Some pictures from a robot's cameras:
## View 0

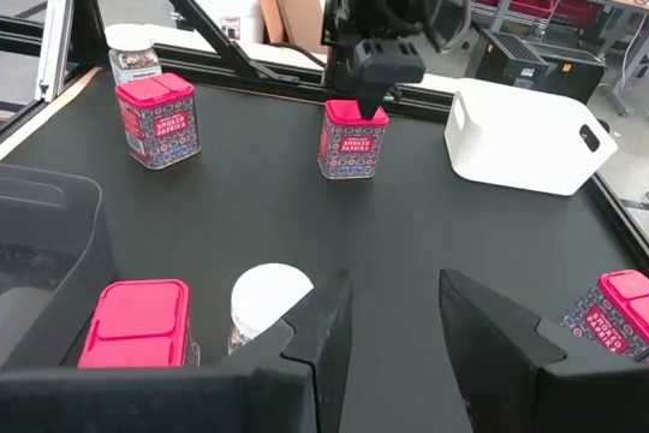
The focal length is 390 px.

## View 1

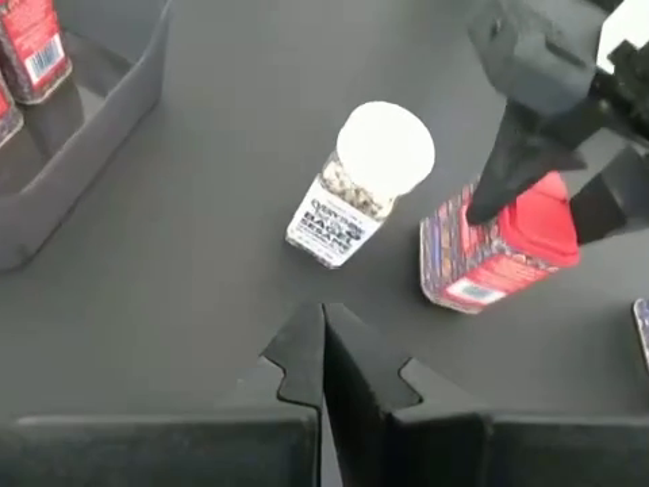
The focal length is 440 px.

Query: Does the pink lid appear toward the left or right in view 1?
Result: right
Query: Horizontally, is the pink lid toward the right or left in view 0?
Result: left
